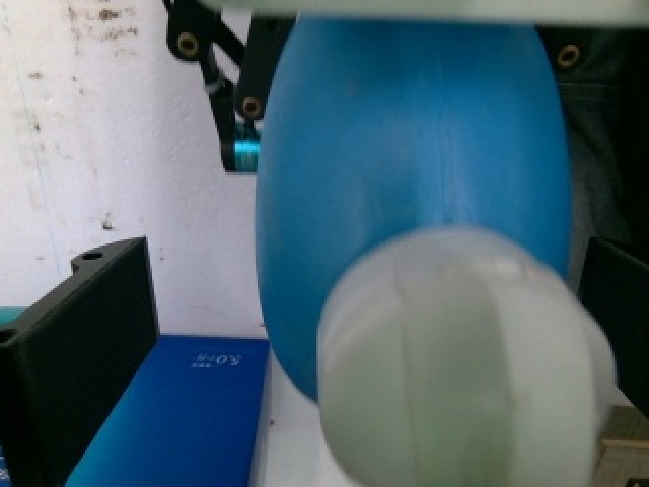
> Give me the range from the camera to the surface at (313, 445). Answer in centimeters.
approx. 38.6 centimeters
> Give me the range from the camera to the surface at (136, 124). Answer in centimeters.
approx. 28.3 centimeters
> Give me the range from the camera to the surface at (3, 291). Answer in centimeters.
approx. 32.5 centimeters
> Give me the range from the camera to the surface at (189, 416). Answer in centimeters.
approx. 26.4 centimeters
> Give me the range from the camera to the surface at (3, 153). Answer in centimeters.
approx. 28.7 centimeters
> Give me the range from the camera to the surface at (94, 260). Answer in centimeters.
approx. 8.5 centimeters
